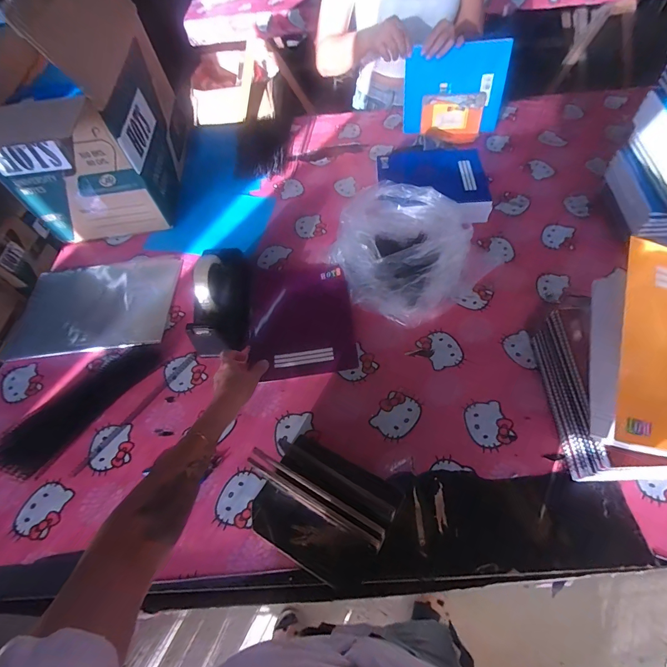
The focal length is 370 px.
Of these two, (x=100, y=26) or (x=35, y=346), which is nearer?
(x=35, y=346)

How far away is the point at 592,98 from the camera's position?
1117 millimetres

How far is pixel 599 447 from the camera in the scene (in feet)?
1.50

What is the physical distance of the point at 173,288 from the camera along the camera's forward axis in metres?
0.87

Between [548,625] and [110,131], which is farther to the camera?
[548,625]

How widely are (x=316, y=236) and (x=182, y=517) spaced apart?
2.137 feet

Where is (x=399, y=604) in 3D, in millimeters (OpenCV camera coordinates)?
(223, 896, 1168)

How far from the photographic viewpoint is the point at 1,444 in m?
0.70

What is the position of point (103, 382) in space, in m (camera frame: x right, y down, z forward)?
(-0.424, 0.095, 0.734)

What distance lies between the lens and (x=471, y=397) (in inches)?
24.54

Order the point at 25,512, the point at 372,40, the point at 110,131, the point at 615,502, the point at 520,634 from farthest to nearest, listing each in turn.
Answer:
the point at 520,634
the point at 372,40
the point at 110,131
the point at 25,512
the point at 615,502

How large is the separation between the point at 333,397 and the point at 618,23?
104.98 inches

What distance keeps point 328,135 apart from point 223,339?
77.0 centimetres

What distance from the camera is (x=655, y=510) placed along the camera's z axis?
493 mm

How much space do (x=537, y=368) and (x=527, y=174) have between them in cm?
58.6

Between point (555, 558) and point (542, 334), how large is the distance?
0.35 m

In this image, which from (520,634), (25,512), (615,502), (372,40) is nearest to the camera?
(615,502)

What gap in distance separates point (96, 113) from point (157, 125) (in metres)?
0.23

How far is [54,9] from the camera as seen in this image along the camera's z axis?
789mm

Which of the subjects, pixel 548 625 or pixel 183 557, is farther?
pixel 548 625

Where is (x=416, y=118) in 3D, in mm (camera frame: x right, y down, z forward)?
(235, -592, 1052)

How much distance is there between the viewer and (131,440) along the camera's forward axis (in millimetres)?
666

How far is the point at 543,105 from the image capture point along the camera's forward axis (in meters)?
1.12
